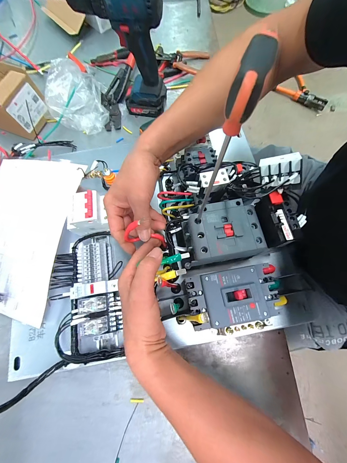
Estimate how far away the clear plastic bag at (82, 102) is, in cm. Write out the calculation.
Opposite edges: (67, 58), (67, 127)
True size ~ 16.0 cm
Size in the image = 127 - 58 = 69 px
Focal length ~ 190 px
Distance = focal length * true size / size in the image = 190 * 16.0 / 69 = 44.1 cm
